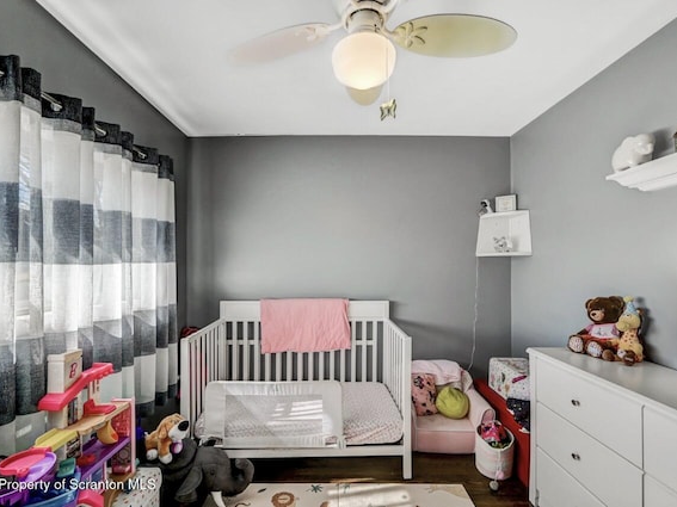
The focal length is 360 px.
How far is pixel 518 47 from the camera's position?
5.73 feet

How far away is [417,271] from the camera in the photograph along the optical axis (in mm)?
3068

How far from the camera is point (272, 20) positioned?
5.09 feet

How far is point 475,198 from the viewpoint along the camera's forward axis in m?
3.09

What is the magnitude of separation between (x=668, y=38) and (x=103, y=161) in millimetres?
2694

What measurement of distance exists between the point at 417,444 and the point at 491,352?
1054mm

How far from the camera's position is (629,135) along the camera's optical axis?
1.82 meters

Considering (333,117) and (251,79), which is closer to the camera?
(251,79)

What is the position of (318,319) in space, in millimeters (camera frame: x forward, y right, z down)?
(2925, -167, 535)

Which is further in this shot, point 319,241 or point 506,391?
point 319,241

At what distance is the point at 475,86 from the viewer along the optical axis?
7.04ft

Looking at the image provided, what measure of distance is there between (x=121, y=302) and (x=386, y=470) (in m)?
1.91

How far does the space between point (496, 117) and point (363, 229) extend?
1293 mm

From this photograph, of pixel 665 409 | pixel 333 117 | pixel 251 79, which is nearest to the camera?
pixel 665 409

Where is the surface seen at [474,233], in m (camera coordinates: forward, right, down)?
(3.08, 1.16, -0.17)

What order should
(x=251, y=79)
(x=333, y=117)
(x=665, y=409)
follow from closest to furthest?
(x=665, y=409), (x=251, y=79), (x=333, y=117)

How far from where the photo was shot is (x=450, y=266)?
3073 millimetres

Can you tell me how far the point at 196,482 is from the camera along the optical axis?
1.81m

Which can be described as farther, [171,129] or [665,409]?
[171,129]

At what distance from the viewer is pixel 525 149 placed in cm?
285

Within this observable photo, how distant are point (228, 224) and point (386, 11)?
218cm

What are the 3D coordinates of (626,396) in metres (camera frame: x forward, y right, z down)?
(1.33, 1.05, 0.52)

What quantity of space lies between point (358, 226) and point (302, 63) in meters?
1.44
